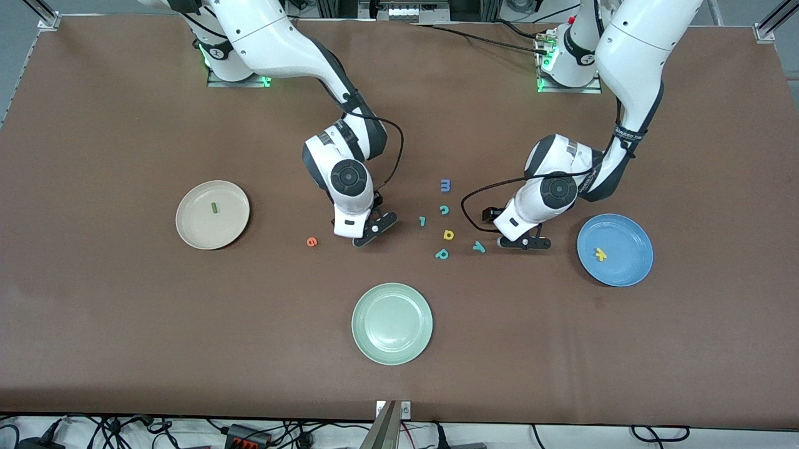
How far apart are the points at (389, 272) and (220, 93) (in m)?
0.767
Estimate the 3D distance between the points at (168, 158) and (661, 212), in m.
1.413
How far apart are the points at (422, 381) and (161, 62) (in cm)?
124.0
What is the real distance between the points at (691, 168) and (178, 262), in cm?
146.0
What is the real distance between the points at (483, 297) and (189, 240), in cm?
79.5
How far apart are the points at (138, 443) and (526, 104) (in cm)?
136.0
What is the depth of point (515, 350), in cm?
101.1
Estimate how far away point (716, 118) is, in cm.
122.4
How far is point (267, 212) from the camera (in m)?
1.133
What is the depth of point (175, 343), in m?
1.013
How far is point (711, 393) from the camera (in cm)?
98.0
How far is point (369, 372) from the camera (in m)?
0.996
